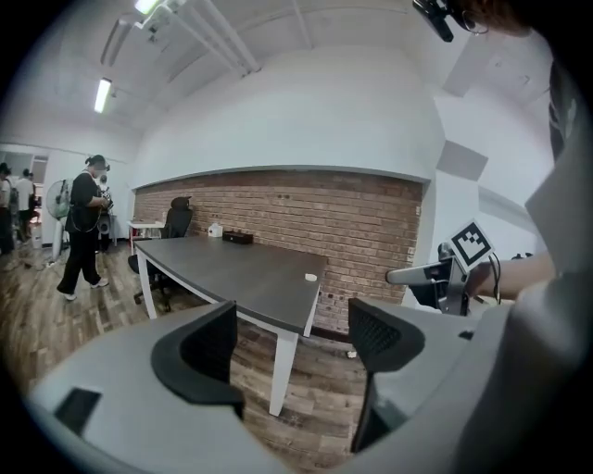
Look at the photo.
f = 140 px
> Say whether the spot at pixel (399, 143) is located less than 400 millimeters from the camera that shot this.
no
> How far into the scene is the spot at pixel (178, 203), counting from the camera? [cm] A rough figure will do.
The depth is 134 centimeters.
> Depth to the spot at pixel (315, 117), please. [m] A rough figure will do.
0.93 meters, roughly.
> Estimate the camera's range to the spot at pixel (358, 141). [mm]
Around 851 millimeters.
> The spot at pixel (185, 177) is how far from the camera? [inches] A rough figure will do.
58 inches or so.
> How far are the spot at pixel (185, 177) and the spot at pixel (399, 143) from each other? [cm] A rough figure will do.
The distance is about 231 centimeters.
